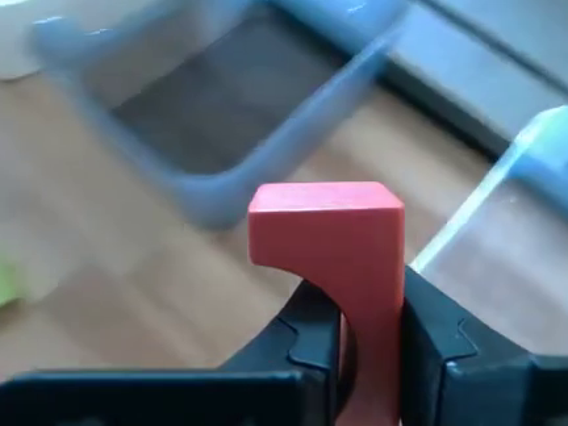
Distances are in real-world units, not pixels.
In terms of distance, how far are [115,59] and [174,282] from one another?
0.15 m

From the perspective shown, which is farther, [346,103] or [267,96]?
[267,96]

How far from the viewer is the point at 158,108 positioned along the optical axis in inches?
12.30

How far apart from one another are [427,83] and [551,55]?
0.529 feet

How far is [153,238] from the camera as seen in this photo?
0.27 m

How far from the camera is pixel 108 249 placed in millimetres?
264

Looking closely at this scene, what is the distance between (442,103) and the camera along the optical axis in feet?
1.06

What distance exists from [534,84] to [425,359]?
1.230ft

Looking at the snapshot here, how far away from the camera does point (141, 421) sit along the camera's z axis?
0.04m

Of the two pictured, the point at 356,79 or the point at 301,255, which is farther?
the point at 356,79

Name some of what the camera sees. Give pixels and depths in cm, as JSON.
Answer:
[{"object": "red block", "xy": [330, 255], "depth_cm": 8.0}]

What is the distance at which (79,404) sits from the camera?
0.121 ft

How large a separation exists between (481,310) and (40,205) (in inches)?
11.17

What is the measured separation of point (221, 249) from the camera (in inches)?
10.64

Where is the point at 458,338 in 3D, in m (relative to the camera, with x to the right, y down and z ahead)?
(0.028, 0.020, 0.066)

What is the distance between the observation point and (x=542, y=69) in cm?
37.4

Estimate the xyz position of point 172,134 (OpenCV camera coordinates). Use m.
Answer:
(-0.076, -0.054, 0.304)

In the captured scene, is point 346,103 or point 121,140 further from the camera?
point 346,103
